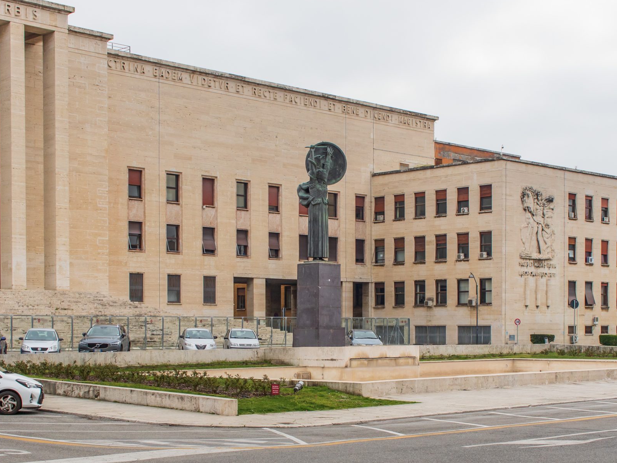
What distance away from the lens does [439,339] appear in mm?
67315

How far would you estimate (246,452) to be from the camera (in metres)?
15.6

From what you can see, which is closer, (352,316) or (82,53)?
(82,53)

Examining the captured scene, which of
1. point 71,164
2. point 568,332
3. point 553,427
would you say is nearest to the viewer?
point 553,427

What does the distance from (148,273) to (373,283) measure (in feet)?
68.0

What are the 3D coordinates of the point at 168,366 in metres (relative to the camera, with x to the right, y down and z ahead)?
(-5.16, 5.00, 33.61)

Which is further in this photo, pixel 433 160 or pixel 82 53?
pixel 433 160

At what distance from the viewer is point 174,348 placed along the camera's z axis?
45.0 metres

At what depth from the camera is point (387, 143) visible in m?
74.2

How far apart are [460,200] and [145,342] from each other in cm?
3241

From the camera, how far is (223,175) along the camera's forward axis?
64.4 metres

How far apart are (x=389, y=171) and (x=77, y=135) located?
26380 millimetres

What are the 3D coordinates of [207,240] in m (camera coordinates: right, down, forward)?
(-7.08, 0.61, 63.91)

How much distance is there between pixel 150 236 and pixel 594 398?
38.3m

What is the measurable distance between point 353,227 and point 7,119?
28.8m

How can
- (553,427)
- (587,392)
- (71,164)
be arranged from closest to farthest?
1. (553,427)
2. (587,392)
3. (71,164)

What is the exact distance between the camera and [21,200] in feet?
174

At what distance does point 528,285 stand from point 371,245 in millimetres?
13776

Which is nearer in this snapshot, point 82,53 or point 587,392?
point 587,392

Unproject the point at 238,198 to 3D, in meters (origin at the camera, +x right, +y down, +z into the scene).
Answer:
(-5.03, -2.34, 65.72)

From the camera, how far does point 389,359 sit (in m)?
35.7

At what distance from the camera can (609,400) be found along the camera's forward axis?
2776 cm

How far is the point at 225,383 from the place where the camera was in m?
26.2
